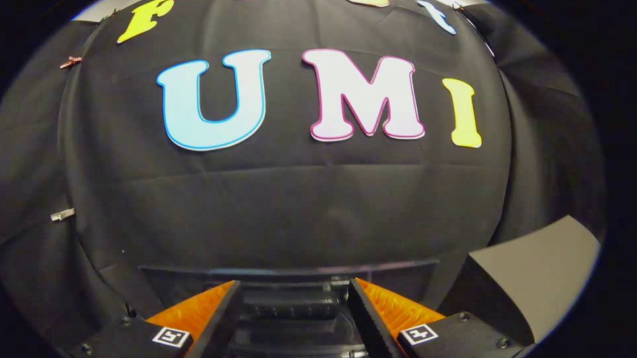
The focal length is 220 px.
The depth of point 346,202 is 57.7 cm.
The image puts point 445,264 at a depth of 68.3 cm.
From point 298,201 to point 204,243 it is 29.5 cm.
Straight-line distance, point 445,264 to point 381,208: 43.7 cm.
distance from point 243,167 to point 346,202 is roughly 28.9 cm
